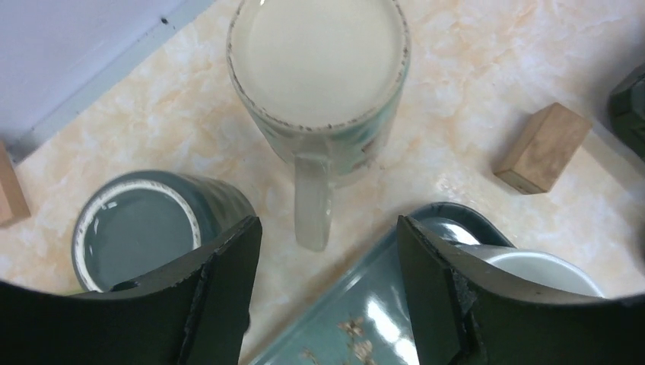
Input: Left or right: which lateral move takes the gripper away from the wooden block @ (x=554, y=133)?
Output: left
Input: If the robot picked up the wooden block @ (x=554, y=133) and set it down at the mug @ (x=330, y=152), would the object move farther from the camera or closer to the camera?
Output: closer
Input: Which direction, right or left, gets the wooden block @ (x=554, y=133) over to the handle?
Output: left
Input: Imagine someone sliding the wooden block @ (x=554, y=133) over to the mug. Right or left, in the image?
Output: left
